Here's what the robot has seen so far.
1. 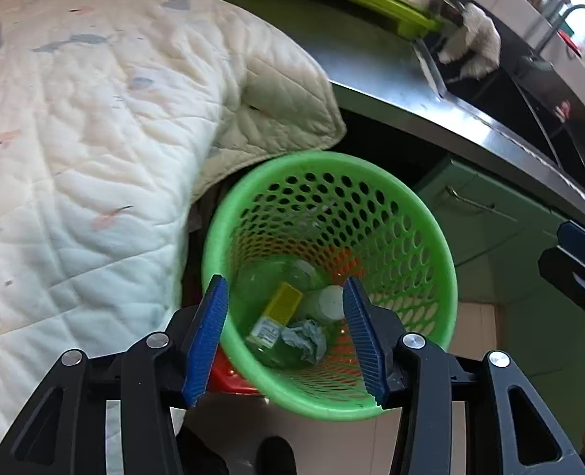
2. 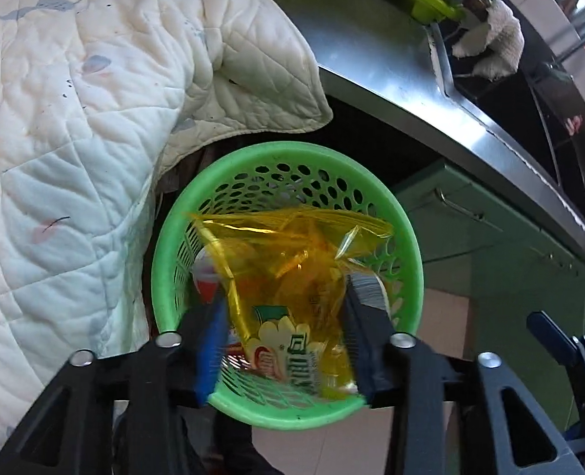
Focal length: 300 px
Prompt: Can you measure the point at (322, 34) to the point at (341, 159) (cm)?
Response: Just about 13.3 cm.

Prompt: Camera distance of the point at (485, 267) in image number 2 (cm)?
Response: Approximately 72.2 cm.

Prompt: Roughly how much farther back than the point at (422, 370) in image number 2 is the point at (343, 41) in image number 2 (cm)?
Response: Looks like 19.5 cm.

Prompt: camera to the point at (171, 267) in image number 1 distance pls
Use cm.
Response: Roughly 19.5 cm from the viewpoint.

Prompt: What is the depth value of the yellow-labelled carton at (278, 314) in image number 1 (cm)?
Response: Roughly 42.4 cm.

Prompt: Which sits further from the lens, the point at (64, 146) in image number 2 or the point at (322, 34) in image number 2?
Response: The point at (322, 34) in image number 2 lies farther out.

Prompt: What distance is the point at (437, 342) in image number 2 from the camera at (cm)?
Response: That's 113.0 cm.

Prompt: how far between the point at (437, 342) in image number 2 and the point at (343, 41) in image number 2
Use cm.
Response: Close to 122.8 cm.

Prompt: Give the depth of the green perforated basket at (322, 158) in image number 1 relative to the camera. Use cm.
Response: Its depth is about 31.4 cm.

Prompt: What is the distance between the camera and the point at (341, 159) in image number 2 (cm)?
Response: 29.7 cm.

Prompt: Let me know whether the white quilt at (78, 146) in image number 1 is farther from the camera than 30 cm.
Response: nope

